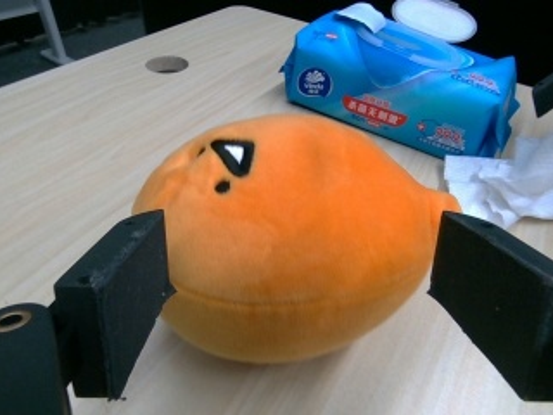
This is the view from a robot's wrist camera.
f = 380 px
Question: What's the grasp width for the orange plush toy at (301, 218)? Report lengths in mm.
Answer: My estimate is 114mm.

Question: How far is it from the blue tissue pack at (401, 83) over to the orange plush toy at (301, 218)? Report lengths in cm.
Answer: Around 24cm, point to point.

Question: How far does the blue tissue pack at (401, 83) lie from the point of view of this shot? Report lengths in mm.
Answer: Its depth is about 315mm.

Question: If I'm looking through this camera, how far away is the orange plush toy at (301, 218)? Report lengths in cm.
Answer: Roughly 13cm from the viewpoint.

